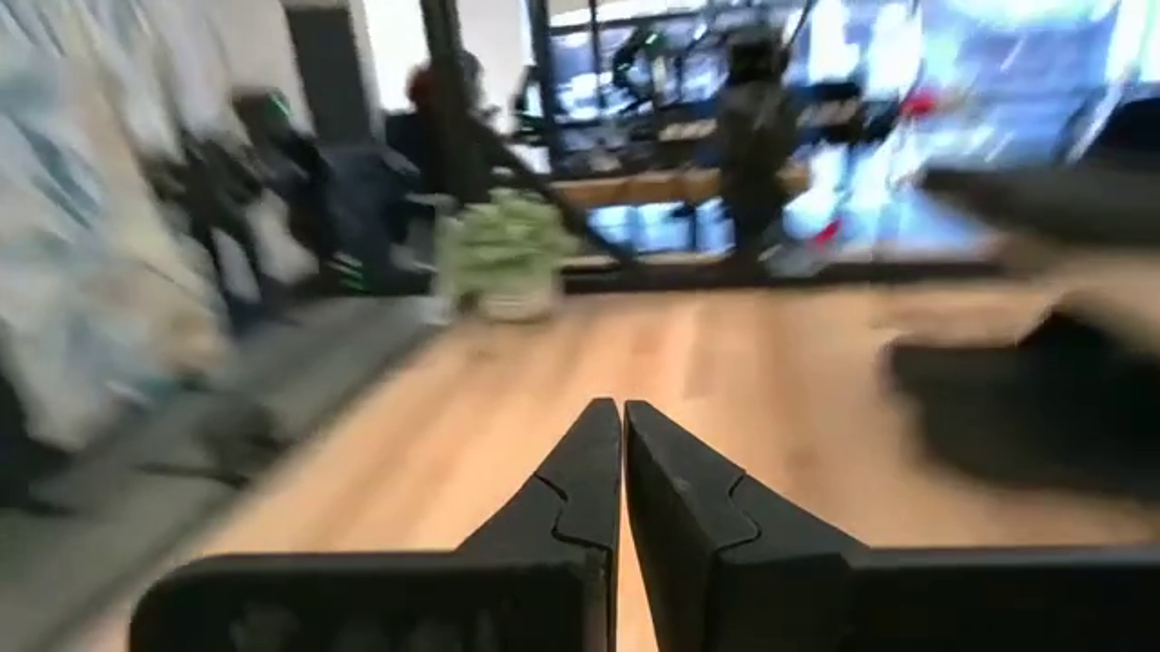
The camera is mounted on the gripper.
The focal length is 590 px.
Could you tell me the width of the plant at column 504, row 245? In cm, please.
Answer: 14.3 centimetres
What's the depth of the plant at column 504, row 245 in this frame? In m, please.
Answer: 0.642 metres
